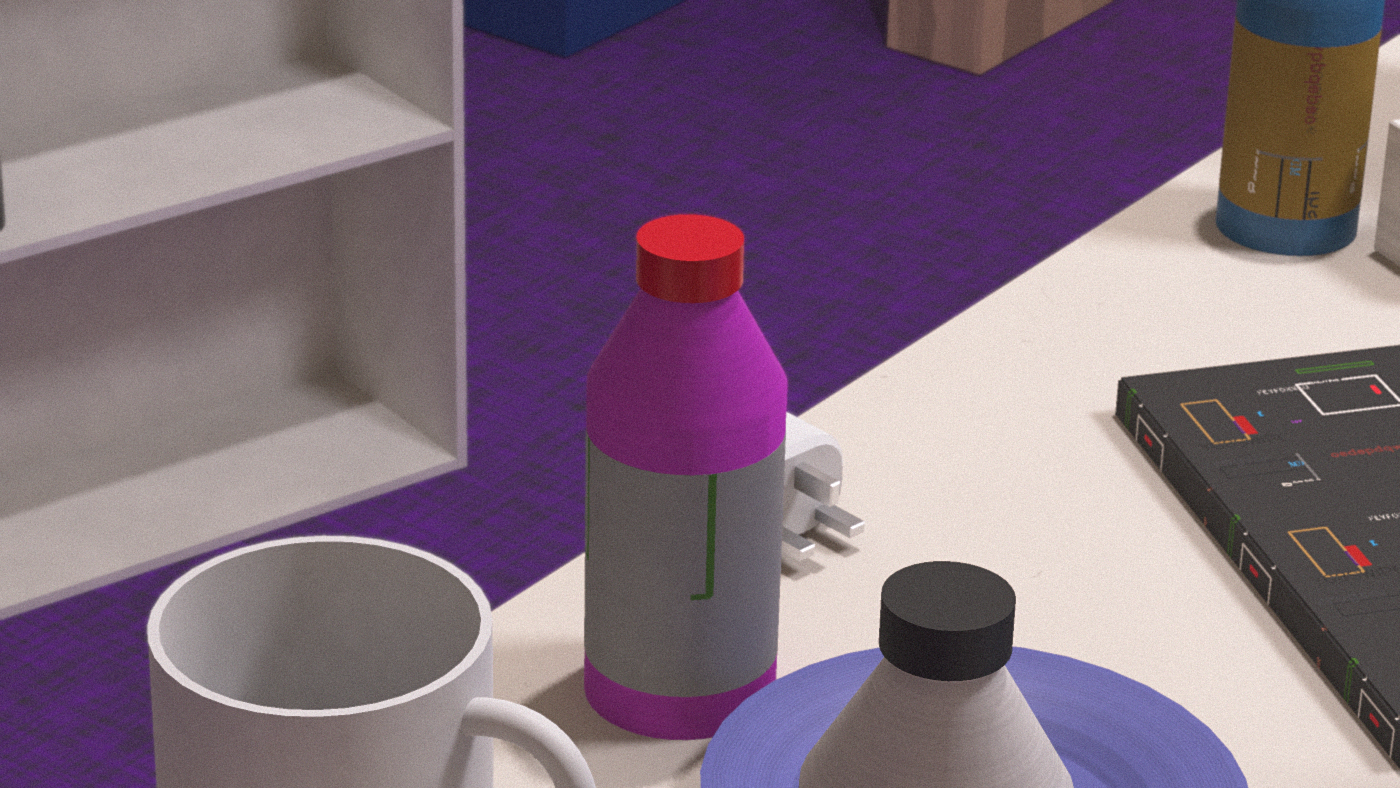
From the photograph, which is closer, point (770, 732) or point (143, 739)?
point (770, 732)

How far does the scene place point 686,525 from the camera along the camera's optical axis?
1.02 metres

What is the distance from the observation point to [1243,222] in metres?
1.35

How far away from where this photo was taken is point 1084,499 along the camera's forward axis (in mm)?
1181

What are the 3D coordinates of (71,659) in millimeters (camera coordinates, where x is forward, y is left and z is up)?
(2317, 402, -170)

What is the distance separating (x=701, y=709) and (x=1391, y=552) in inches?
9.19

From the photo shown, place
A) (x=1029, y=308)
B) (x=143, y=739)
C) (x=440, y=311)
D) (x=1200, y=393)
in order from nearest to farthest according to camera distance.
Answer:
(x=1200, y=393) < (x=1029, y=308) < (x=143, y=739) < (x=440, y=311)

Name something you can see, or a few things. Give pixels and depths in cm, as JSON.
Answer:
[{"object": "bottle", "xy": [683, 492], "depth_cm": 101.1}]

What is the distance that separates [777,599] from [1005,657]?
0.26 meters

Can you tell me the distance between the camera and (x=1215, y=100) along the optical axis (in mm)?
3157

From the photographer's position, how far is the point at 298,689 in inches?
39.62

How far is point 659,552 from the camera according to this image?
3.351 feet

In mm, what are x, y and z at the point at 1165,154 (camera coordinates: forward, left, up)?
(3053, -393, 202)

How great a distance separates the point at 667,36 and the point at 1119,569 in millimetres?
2155

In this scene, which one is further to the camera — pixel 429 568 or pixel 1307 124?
pixel 1307 124

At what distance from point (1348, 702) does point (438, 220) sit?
4.800ft

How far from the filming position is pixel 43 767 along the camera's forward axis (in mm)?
2208

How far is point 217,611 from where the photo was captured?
98.0 centimetres
